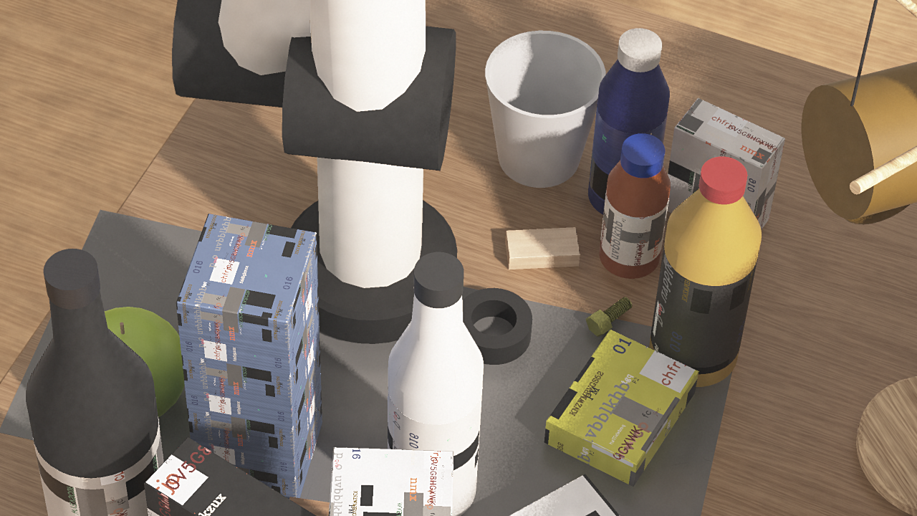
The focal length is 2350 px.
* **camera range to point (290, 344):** 1.43 meters
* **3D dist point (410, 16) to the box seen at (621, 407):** 0.33 meters
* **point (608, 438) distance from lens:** 1.58 meters
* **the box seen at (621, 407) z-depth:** 1.59 meters
